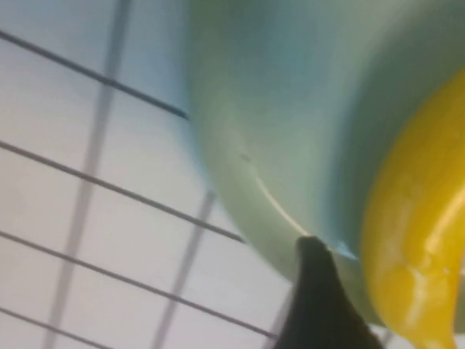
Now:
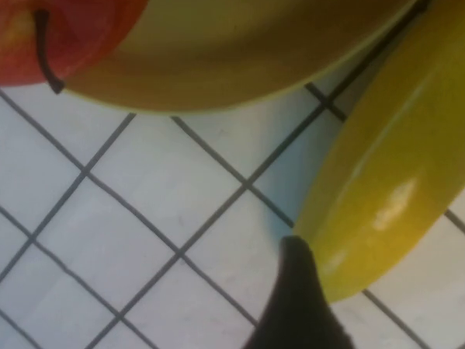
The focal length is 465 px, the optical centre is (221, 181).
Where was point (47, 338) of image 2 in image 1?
out of view
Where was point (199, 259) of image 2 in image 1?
out of view
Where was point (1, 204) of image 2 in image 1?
out of view
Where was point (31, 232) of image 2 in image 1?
out of view
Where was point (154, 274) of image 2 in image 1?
out of view
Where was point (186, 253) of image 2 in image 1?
out of view
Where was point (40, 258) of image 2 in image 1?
out of view
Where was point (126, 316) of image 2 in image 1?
out of view
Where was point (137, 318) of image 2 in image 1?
out of view
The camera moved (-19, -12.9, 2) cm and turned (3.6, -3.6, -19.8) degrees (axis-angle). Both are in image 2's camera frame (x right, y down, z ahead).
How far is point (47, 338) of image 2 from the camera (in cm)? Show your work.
In image 1: out of view, so can't triangulate
Depth by eye ≈ 20.5 cm
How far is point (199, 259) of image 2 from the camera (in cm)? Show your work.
In image 1: out of view, so can't triangulate
Depth by eye ≈ 18.2 cm
